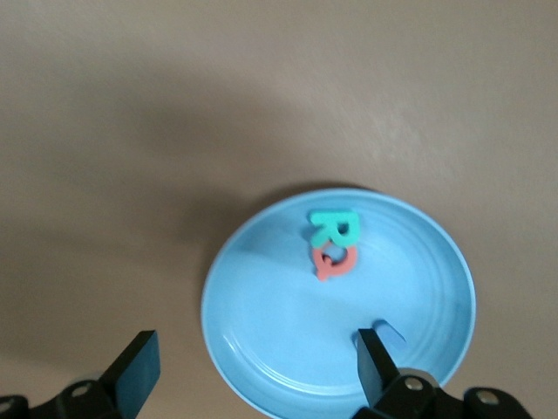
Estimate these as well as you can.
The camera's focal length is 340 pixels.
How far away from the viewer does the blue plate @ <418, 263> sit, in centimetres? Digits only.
24.1
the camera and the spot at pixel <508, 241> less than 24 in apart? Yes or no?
Yes.
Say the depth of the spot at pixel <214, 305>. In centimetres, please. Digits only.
24.4
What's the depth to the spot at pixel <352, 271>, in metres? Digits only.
0.248
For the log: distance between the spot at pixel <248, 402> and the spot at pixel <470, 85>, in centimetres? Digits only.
27.7
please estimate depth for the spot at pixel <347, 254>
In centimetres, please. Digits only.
23.9
